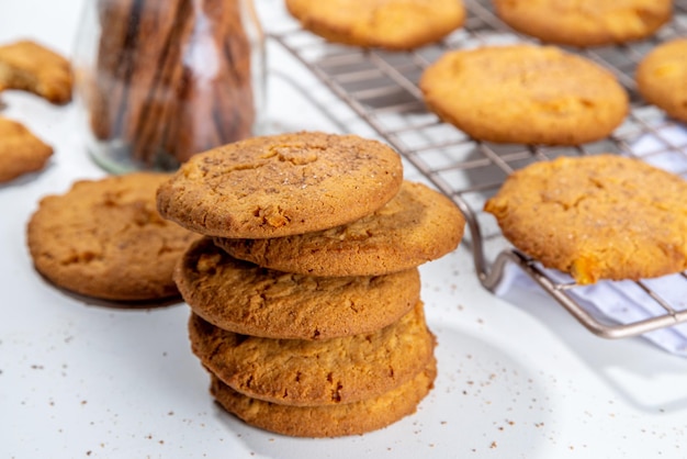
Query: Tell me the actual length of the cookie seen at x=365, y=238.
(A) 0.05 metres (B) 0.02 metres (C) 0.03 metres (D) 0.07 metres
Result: D
